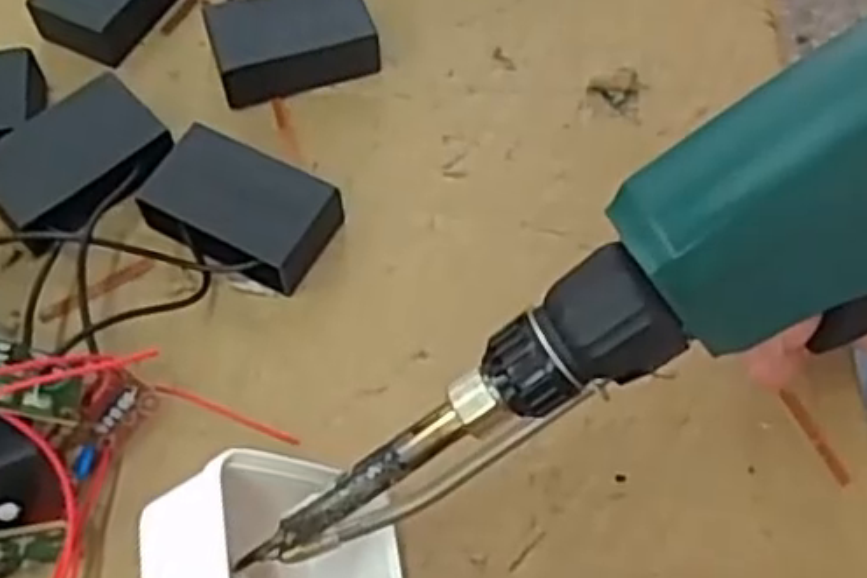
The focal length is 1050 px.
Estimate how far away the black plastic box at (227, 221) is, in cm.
28.7
